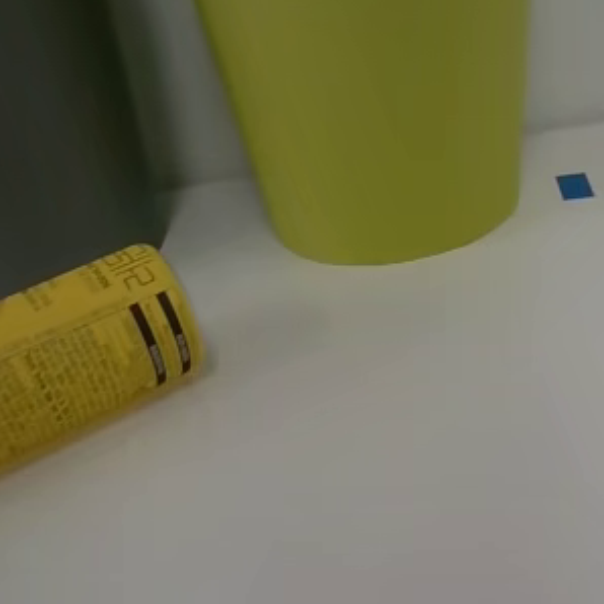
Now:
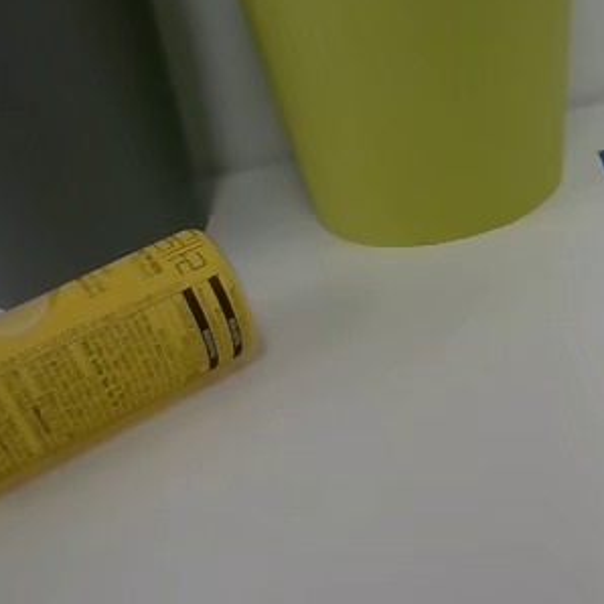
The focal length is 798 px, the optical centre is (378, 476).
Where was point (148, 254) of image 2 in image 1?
[96, 268]
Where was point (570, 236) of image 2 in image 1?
[523, 260]
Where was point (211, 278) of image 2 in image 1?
[159, 294]
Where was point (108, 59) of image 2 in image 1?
[64, 70]
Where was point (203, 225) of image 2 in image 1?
[158, 239]
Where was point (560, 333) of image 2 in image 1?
[508, 357]
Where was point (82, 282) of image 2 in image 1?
[27, 295]
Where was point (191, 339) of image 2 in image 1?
[138, 354]
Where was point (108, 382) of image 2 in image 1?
[51, 396]
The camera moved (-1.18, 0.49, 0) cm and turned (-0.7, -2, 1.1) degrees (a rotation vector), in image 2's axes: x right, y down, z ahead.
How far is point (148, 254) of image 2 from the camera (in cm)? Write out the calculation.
Same point in image 1: (96, 268)
Lens distortion: small
Corrected for the turn = (96, 268) rotated by (0.7, 2, -1.1) degrees = (122, 265)
Parallax in x = 122 - 148 = -26 px
Pixels from centre = 122 - 378 = -256 px
Depth = (focal length * move right - pixels from centre * move ahead) / parallax = (798 * (-1.18) - (-256) * 0) / (-26) = (-941.64 - 0) / (-26) = -941.64 / (-26) = 36.2 cm
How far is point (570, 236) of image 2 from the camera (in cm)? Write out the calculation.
Same point in image 1: (523, 260)
Lens distortion: small
Corrected for the turn = (523, 260) rotated by (0.7, 2, -1.1) degrees = (548, 245)
Parallax in x = 548 - 570 = -22 px
Pixels from centre = 548 - 378 = 170 px
Depth = (focal length * move right - pixels from centre * move ahead) / parallax = (798 * (-1.18) - 170 * 0) / (-22) = (-941.64 - 0) / (-22) = -941.64 / (-22) = 42.8 cm
